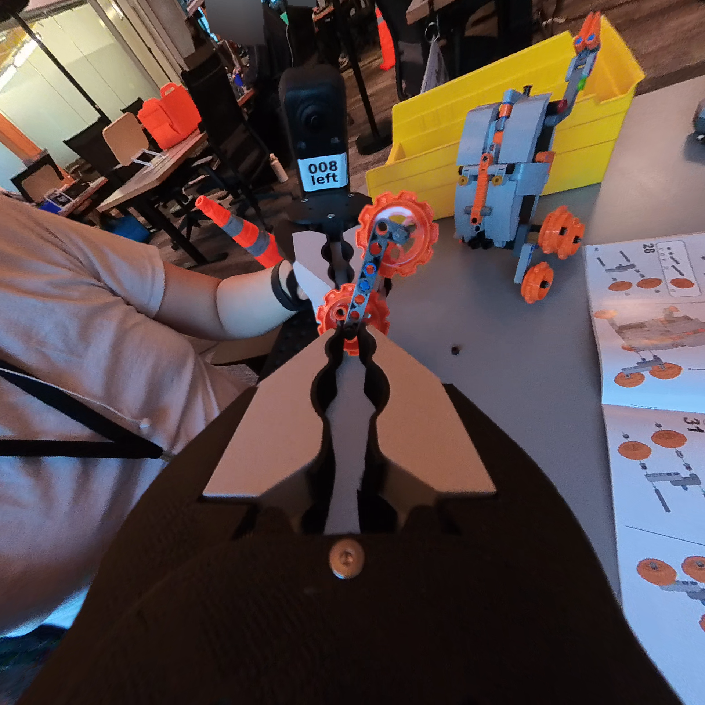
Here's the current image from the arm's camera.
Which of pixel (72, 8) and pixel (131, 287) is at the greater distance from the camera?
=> Pixel (72, 8) is the farther one.
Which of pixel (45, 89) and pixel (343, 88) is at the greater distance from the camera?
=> Pixel (45, 89) is the farther one.
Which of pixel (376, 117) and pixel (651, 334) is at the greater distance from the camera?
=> Pixel (376, 117) is the farther one.
